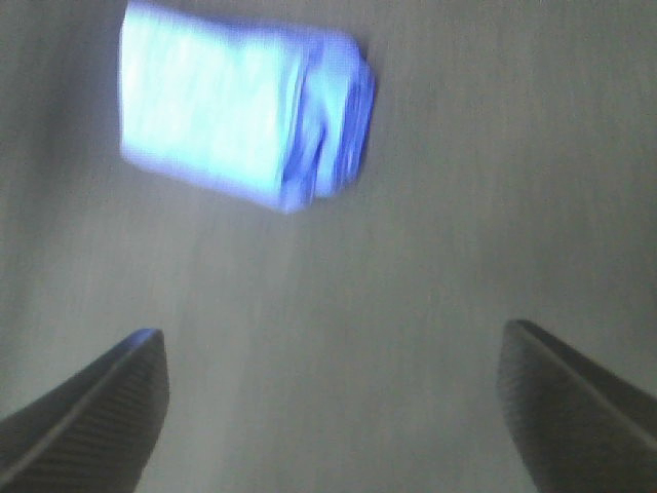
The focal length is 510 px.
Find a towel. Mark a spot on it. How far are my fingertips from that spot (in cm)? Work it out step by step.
Where the fingertips would meet: at (329, 362), depth ≈ 12.0 cm
Towel: at (240, 112), depth ≈ 34.5 cm
Ahead = object depth - fingertip depth = 34.5 - 12.0 = 22.5 cm
Right of the fingertips ≈ -5.9 cm
Down from the fingertips ≈ -10.9 cm
Straight-line distance = sqrt(ahead^2 + right^2 + down^2) = sqrt(22.5^2 + (-5.9)^2 + (-10.9)^2) = 25.7 cm
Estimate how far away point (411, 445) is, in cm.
35.3
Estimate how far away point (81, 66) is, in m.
0.432
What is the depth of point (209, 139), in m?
0.357
